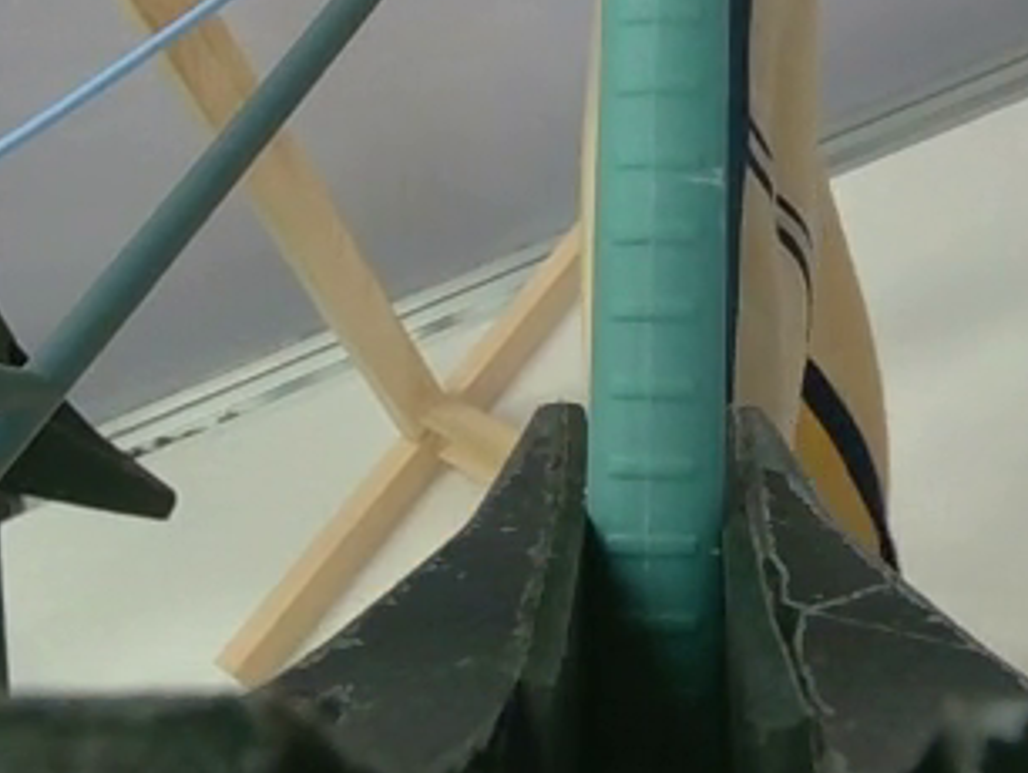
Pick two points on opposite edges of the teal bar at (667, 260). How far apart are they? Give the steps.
Actual size ≈ 1.0 cm
Edge pixels: (592, 260), (727, 260)
Size in the image = 727 - 592 = 135 px
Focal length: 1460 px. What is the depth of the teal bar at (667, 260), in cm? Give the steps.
Distance from the camera = focal length · actual size / size in the image = 1460 · 1.0 / 135 = 10.8 cm
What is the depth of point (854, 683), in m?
0.08
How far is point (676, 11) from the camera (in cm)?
11.8
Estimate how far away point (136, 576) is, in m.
0.67
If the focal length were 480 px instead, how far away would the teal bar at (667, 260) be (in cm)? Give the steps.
Distance from the camera = focal length · actual size / size in the image = 480 · 1.0 / 135 = 3.6 cm
